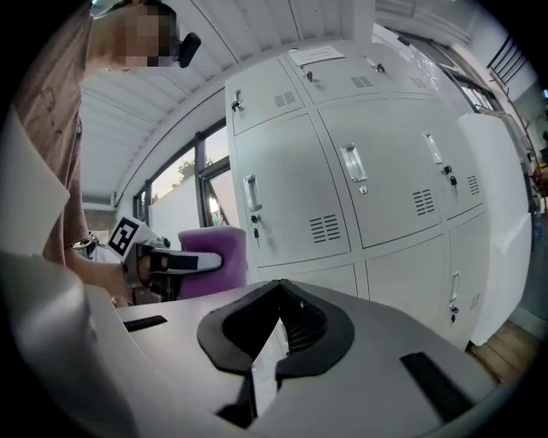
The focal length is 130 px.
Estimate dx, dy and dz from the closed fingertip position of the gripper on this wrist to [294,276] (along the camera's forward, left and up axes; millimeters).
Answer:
(218, -50, -103)

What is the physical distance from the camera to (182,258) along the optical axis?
0.15 meters

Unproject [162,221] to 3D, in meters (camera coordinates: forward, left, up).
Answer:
(1.667, 1.851, -0.048)

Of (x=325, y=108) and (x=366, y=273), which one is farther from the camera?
(x=325, y=108)

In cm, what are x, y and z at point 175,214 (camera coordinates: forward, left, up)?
(154.2, 142.9, 5.4)

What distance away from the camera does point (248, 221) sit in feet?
1.21

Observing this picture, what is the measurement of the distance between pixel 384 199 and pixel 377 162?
0.10 meters

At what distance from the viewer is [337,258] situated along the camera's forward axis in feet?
0.97

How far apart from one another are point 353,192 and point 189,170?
1909mm

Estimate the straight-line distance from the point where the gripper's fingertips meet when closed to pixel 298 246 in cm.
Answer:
22.9

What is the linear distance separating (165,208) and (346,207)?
2.35 meters

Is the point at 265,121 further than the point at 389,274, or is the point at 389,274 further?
the point at 265,121

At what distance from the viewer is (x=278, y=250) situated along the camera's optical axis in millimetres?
341

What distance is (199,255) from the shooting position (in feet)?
0.53

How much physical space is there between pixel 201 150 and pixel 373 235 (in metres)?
1.91

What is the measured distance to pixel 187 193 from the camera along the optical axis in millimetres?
1473

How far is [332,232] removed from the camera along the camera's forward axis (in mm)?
304

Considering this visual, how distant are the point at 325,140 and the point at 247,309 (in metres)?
0.39

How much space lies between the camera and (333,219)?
304mm

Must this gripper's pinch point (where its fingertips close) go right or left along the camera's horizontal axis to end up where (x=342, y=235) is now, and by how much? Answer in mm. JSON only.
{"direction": "right", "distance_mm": 166}

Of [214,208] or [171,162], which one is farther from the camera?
[171,162]

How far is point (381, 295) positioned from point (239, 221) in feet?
1.48

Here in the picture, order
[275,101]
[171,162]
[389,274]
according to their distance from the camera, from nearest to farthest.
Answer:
[389,274], [275,101], [171,162]

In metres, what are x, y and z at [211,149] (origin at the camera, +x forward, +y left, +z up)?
(1.454, 0.854, 0.892)

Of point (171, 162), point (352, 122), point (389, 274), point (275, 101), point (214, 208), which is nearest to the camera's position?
point (389, 274)

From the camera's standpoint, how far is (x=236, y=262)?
186mm

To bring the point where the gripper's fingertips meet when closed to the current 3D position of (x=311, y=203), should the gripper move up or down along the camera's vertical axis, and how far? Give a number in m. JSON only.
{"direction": "up", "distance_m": 0.091}
